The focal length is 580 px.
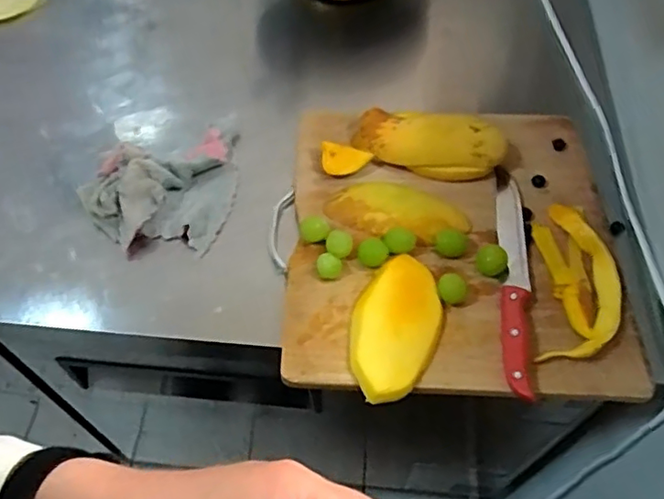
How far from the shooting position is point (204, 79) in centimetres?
76.4

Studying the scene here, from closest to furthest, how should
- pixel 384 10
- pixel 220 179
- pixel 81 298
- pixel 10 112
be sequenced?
pixel 81 298 < pixel 220 179 < pixel 10 112 < pixel 384 10

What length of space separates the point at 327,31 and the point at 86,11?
0.366m

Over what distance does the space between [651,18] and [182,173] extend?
0.615m

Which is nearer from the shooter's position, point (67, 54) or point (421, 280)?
point (421, 280)

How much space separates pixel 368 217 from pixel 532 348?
0.207 m

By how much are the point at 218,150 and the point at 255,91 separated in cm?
29.4

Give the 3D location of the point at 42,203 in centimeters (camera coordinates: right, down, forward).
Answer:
(-33.9, -5.4, 67.2)

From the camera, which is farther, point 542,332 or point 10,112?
point 10,112

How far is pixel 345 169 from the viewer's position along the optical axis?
66.0cm

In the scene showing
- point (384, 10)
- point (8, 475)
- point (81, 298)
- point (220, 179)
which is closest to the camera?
point (8, 475)

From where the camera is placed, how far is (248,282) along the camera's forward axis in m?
0.607

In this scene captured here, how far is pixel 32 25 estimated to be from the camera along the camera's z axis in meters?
0.842

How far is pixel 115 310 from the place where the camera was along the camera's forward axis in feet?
1.959

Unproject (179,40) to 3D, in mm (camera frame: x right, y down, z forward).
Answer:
(-214, -293, 811)

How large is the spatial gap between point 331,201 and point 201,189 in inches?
6.01

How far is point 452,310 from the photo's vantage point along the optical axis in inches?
22.51

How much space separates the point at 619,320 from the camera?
0.556 metres

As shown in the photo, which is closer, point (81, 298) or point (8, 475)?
point (8, 475)

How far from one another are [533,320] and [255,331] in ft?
0.886

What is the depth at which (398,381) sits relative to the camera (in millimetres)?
521

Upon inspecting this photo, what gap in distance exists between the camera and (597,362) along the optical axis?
0.546 metres

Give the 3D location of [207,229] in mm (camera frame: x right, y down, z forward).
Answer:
(-137, -22, 637)
